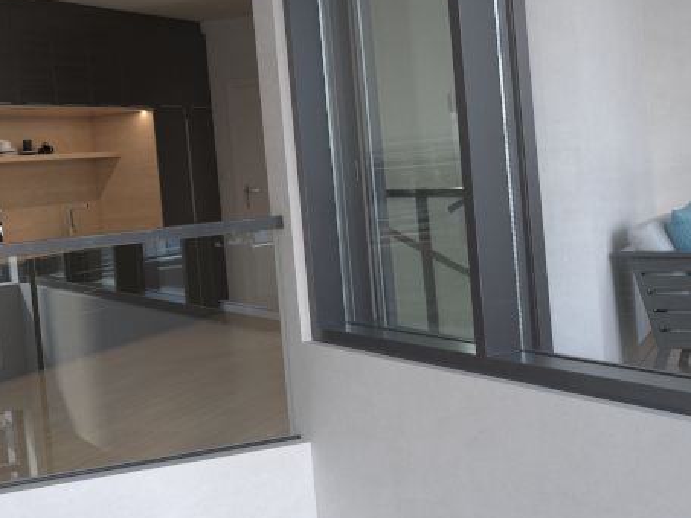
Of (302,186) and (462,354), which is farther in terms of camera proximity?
(302,186)

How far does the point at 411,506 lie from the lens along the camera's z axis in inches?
183

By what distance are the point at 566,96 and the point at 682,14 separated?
0.53 metres

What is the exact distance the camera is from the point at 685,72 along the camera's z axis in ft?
11.3

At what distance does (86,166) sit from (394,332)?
274 inches

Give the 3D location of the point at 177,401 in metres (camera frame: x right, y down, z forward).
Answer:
(-0.65, 0.55, 5.21)

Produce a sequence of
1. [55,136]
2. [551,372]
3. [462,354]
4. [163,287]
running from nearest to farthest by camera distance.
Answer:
[551,372] < [462,354] < [163,287] < [55,136]

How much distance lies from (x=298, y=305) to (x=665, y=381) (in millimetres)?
2050

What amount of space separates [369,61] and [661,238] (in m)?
1.66

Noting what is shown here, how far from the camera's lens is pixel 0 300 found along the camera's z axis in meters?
4.90

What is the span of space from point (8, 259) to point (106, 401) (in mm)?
659

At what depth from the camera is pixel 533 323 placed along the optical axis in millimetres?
4161

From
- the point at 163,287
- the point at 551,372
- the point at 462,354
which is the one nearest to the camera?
the point at 551,372

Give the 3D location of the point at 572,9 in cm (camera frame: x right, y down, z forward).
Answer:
(63, -69, 382)

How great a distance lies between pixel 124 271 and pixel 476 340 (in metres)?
1.54

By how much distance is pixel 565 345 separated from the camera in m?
4.02

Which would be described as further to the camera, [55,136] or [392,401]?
[55,136]

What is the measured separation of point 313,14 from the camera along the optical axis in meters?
5.25

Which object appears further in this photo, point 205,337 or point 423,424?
point 205,337

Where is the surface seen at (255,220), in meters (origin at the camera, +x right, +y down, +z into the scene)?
(-0.35, -0.15, 5.31)

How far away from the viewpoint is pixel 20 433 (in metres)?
4.95

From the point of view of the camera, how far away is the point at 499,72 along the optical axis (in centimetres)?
417

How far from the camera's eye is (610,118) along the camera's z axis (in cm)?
372
